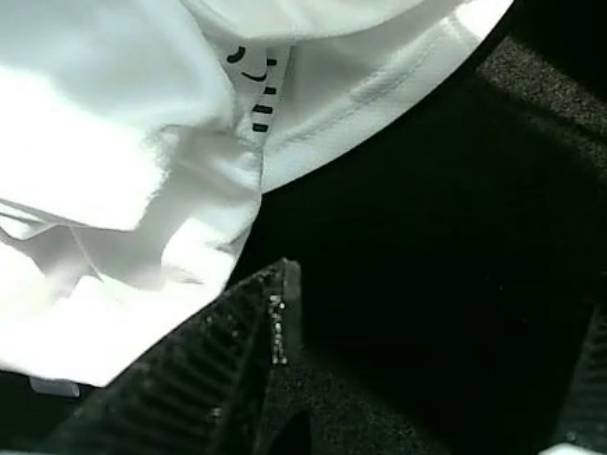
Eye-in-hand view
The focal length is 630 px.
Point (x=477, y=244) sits 21.4 centimetres from the camera.
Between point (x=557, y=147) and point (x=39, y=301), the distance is 18.1 centimetres.
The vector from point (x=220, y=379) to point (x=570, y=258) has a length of 15.1 centimetres.
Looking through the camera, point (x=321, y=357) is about 21.9 centimetres away.
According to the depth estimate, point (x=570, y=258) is 21.2 centimetres from the camera.
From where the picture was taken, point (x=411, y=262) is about 21.6 centimetres away.
